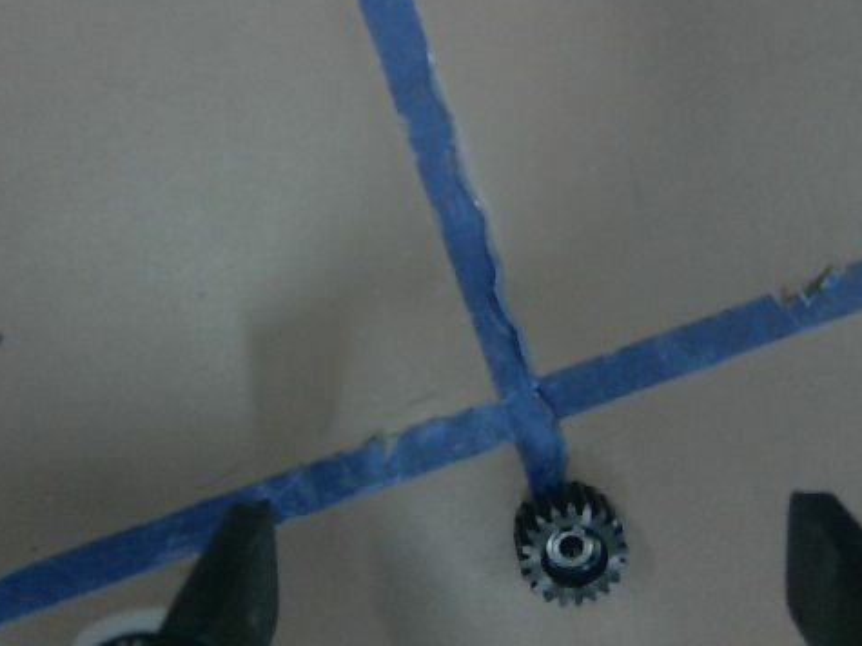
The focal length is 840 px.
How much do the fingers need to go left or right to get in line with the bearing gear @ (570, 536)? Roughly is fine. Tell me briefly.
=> Something like 1 centimeter right.
